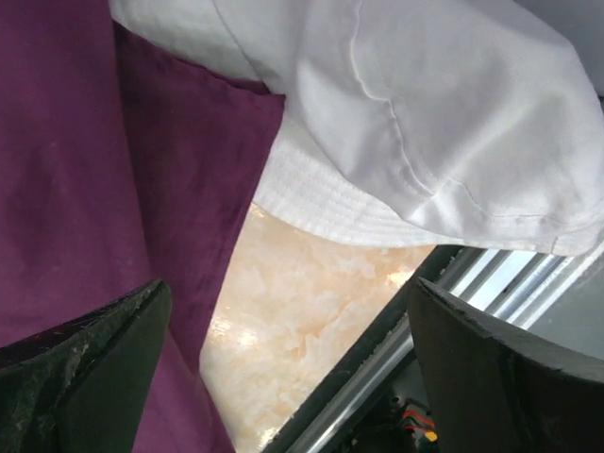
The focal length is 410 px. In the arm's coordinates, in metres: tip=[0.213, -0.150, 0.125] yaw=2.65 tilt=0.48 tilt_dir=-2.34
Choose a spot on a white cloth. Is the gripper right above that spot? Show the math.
White cloth: pixel (466, 155)
Where the gripper would land: (265, 193)
Offset right in the image ≈ 0.065 m
Offset up in the image ≈ 0.045 m
Image right, in the arm's axes = (cos(yaw), sin(yaw)) = (cos(2.65), sin(2.65)) = (-0.882, 0.472)
Image up, in the arm's axes = (-sin(yaw), cos(yaw)) = (-0.472, -0.882)
Move = offset right * image right + offset up * image up = 0.065 * (-0.882, 0.472) + 0.045 * (-0.472, -0.882) = (-0.079, -0.009) m
New position = tip + move = (0.213, -0.150) + (-0.079, -0.009) = (0.134, -0.159) m
Length of the move = sqrt((-0.079)^2 + (-0.009)^2) = 0.080 m
Lined up (within 0.02 m)? 0.080 >= 0.02, so no
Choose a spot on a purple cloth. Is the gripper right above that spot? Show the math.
Purple cloth: pixel (82, 148)
Where the gripper would land: (265, 193)
Offset right in the image ≈ -0.092 m
Offset up in the image ≈ 0.034 m
Image right, in the arm's axes = (cos(yaw), sin(yaw)) = (cos(2.65), sin(2.65)) = (-0.882, 0.472)
Image up, in the arm's axes = (-sin(yaw), cos(yaw)) = (-0.472, -0.882)
Move = offset right * image right + offset up * image up = -0.092 * (-0.882, 0.472) + 0.034 * (-0.472, -0.882) = (0.065, -0.073) m
New position = tip + move = (0.213, -0.150) + (0.065, -0.073) = (0.278, -0.223) m
Length of the move = sqrt(0.065^2 + (-0.073)^2) = 0.098 m
Lined up (within 0.02 m)? 0.098 >= 0.02, so no
